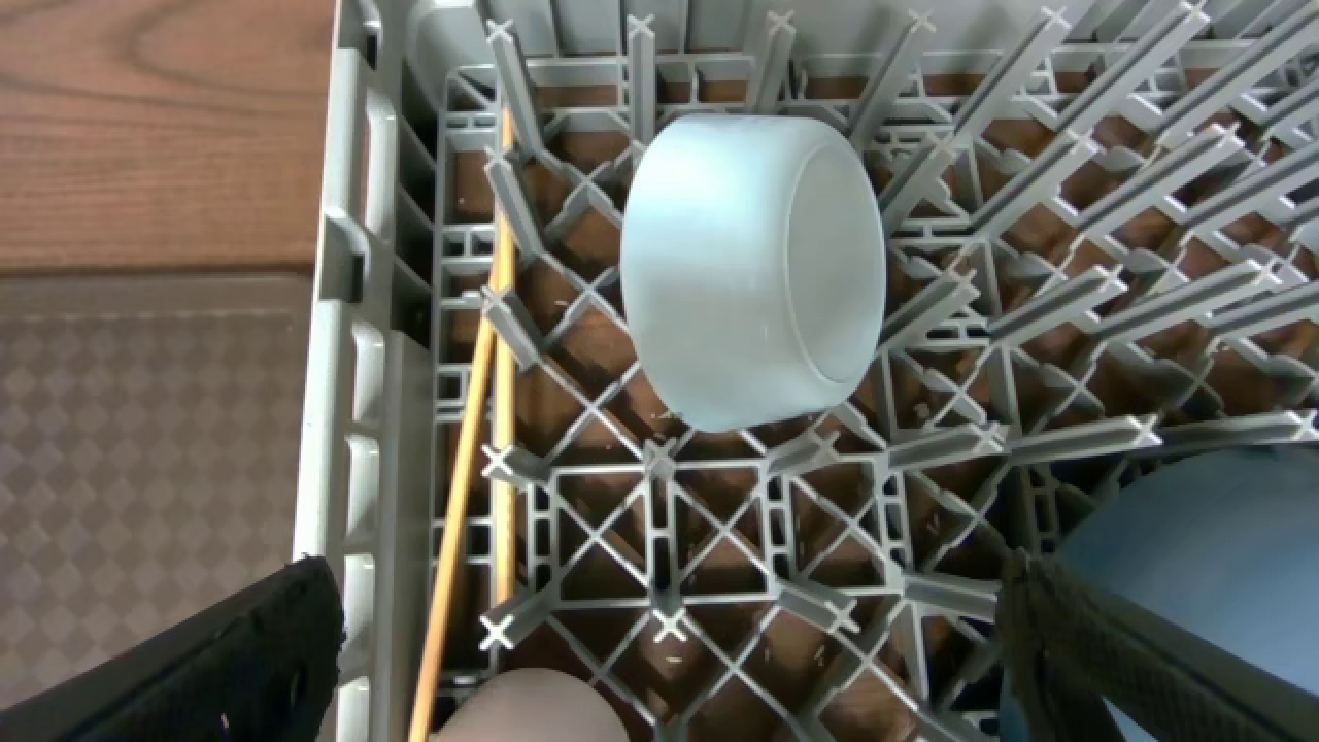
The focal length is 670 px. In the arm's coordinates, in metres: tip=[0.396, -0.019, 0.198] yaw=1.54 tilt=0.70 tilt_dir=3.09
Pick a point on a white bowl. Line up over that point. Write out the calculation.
White bowl: at (753, 235)
Where the gripper would land: (648, 573)
Gap right in the picture ~ 0.029 m
Gap up in the picture ~ 0.098 m
Picture right, in the arm's axes = (cos(yaw), sin(yaw)) = (cos(1.54), sin(1.54)) = (0.031, 1.000)
Picture up, in the arm's axes = (-sin(yaw), cos(yaw)) = (-1.000, 0.031)
Move = gap right * picture right + gap up * picture up = 0.029 * (0.031, 1.000) + 0.098 * (-1.000, 0.031) = (-0.097, 0.032) m
Target = tip + move = (0.396, -0.019) + (-0.097, 0.032) = (0.299, 0.013) m
Distance to move = sqrt((-0.097)**2 + 0.032**2) = 0.102 m
Already lined up (within 0.02 m)? 0.102 >= 0.02, so no
